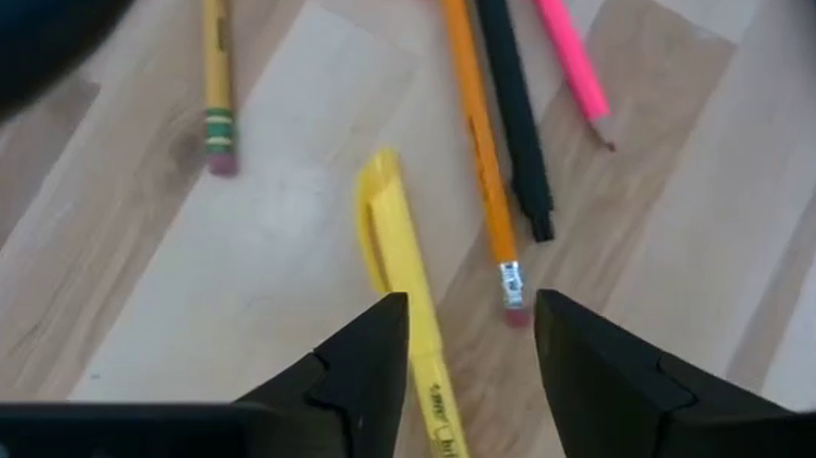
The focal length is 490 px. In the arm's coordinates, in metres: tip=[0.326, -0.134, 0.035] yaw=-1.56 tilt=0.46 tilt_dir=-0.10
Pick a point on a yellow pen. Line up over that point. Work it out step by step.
Yellow pen: pixel (424, 322)
Where the gripper would land: (454, 306)
Gap right in the image ≈ -0.010 m
Gap up in the image ≈ -0.005 m
Image right, in the arm's axes = (cos(yaw), sin(yaw)) = (cos(-1.56), sin(-1.56)) = (0.011, -1.000)
Image up, in the arm's axes = (-sin(yaw), cos(yaw)) = (1.000, 0.011)
Move = gap right × image right + gap up × image up = -0.010 × (0.011, -1.000) + (-0.005) × (1.000, 0.011) = (-0.005, 0.010) m
Target = tip + move = (0.326, -0.134) + (-0.005, 0.010) = (0.321, -0.124) m
Distance to move = √((-0.005)² + 0.010²) = 0.011 m
Lined up before the move (within 0.02 m)? 0.011 < 0.02, so yes
